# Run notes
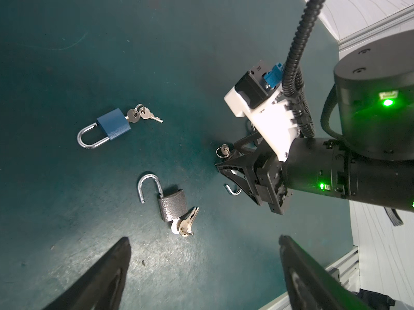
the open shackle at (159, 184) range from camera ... 21 cm
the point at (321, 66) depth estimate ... 56 cm
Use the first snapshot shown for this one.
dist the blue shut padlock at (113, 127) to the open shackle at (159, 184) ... 8 cm
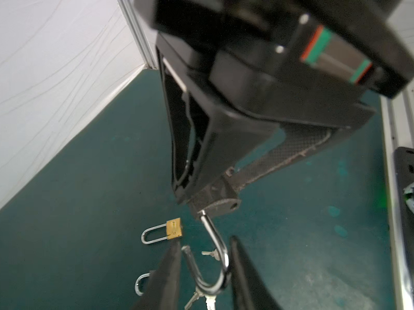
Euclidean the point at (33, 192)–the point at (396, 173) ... 75 cm
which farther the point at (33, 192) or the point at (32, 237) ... the point at (33, 192)
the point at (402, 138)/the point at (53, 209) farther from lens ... the point at (53, 209)
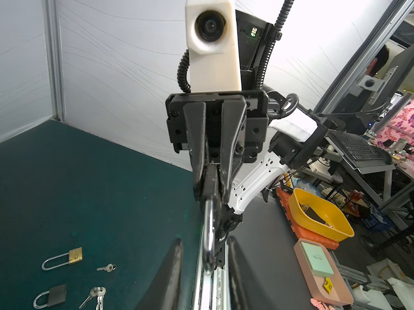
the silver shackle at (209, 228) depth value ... 10 cm
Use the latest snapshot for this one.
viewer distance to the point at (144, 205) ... 60 cm
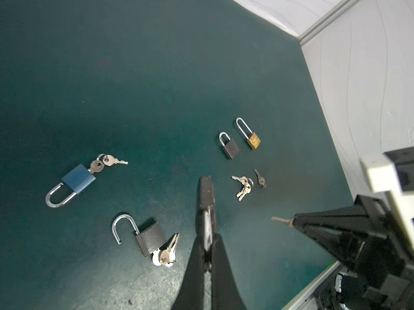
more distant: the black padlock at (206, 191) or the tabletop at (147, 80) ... the tabletop
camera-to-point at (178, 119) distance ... 30 cm
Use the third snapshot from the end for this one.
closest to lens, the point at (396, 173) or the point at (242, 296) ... the point at (242, 296)
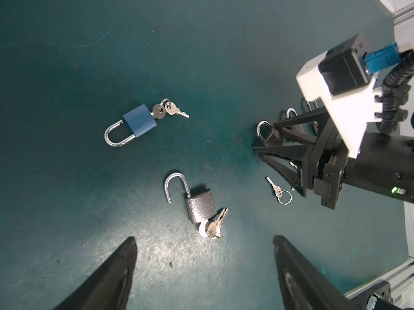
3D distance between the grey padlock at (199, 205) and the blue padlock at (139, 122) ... 11 cm
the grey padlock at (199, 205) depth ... 20 cm
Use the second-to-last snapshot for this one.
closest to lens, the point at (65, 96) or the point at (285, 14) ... the point at (65, 96)
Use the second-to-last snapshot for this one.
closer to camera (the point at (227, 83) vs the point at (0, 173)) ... the point at (0, 173)
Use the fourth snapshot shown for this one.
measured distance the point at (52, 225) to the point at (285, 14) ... 83 cm
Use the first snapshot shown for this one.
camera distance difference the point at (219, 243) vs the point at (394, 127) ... 16 cm
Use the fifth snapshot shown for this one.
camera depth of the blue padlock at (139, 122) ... 17 cm
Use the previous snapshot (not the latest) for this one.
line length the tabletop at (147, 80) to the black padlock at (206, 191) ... 25 cm
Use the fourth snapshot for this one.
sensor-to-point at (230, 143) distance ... 34 cm
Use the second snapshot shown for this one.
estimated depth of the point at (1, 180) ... 40 cm
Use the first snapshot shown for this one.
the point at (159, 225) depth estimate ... 21 cm
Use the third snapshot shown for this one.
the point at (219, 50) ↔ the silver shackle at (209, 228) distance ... 12 cm
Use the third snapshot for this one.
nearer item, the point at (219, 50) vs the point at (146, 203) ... the point at (219, 50)
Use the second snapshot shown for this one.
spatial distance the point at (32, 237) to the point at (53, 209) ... 6 cm
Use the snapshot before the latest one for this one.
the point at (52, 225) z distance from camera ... 19 cm
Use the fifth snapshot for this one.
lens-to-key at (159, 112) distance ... 19 cm
